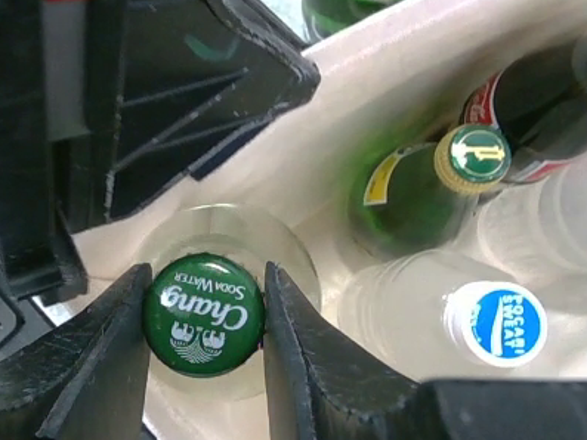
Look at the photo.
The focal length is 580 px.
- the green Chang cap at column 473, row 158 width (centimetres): 3
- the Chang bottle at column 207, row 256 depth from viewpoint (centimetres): 12
